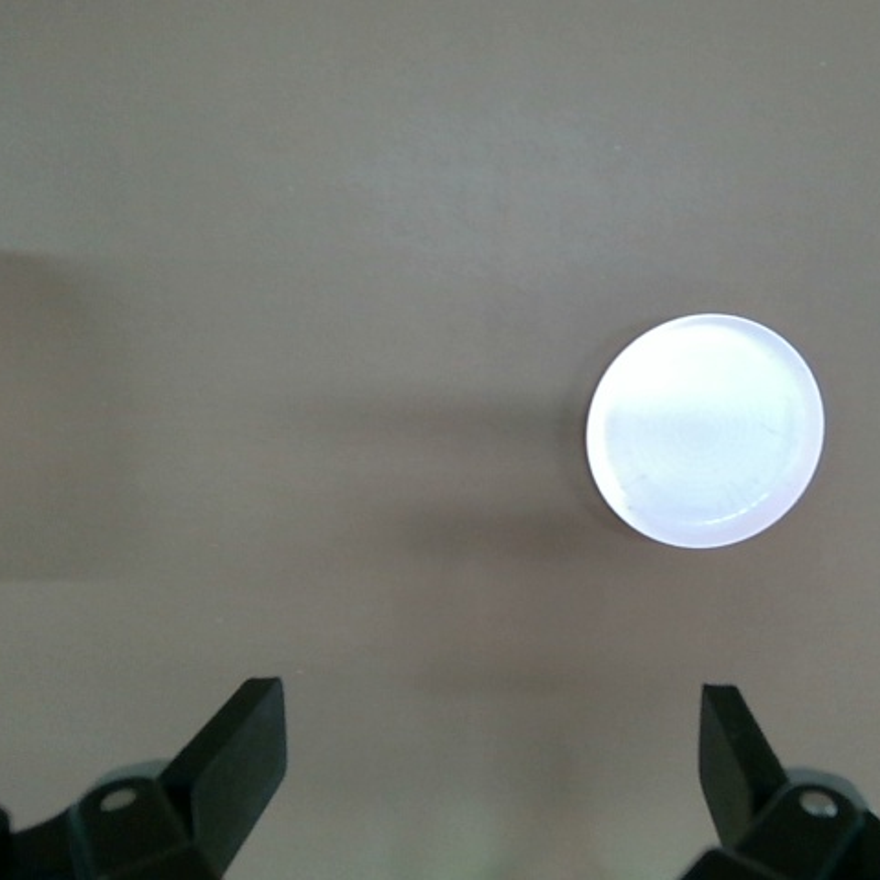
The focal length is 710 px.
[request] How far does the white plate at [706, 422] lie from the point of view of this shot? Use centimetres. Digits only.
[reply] 56.2
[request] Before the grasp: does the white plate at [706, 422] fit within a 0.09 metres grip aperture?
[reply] No.
